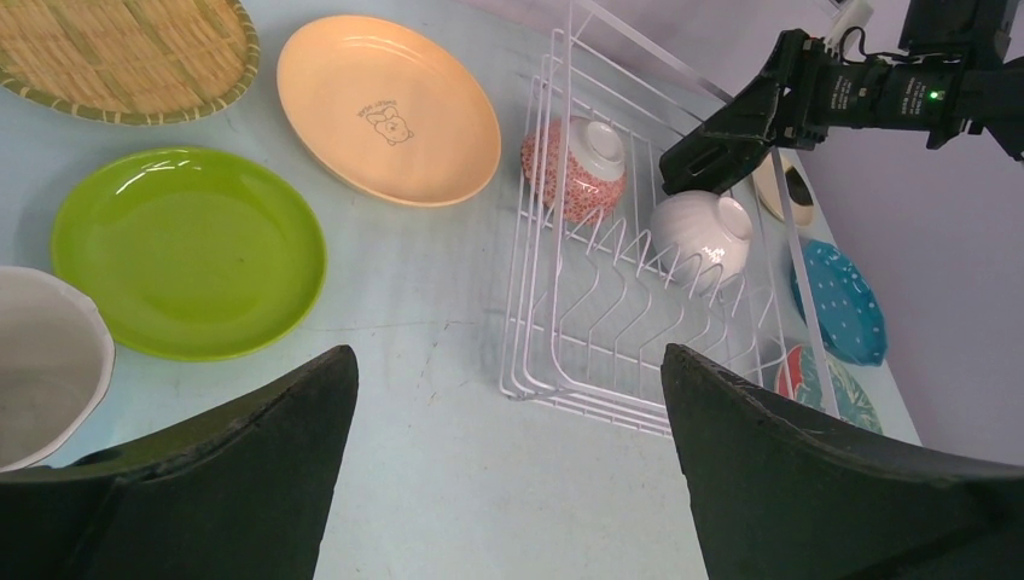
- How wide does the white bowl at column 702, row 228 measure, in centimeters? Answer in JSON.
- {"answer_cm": 10.0}
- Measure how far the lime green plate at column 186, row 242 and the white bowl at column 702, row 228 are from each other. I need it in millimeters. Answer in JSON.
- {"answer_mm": 448}
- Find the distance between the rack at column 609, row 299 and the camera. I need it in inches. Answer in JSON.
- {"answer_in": 20.8}
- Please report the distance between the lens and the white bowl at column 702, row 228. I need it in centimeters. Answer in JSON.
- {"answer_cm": 52.6}
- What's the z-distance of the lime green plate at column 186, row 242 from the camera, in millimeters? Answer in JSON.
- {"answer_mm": 337}
